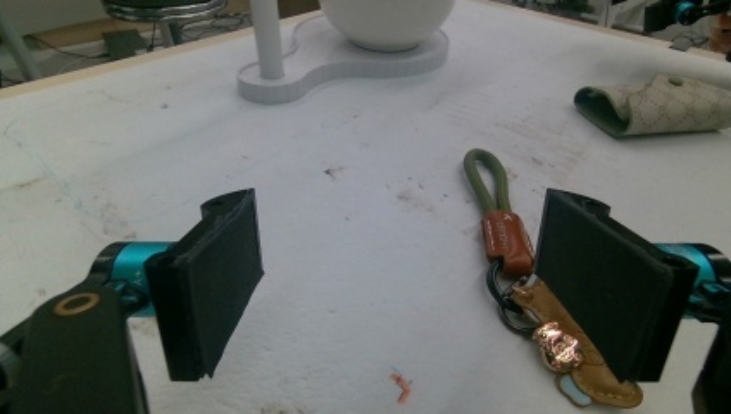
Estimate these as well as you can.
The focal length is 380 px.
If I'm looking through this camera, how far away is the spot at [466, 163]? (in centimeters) About 24.6 centimeters from the camera.
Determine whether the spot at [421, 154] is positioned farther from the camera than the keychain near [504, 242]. yes
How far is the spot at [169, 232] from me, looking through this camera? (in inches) Roughly 7.6 inches from the viewpoint.
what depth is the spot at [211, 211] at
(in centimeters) I'd say 9.0 centimeters.
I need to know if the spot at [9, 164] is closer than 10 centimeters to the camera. no
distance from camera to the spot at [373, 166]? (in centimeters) 24.8 centimeters.
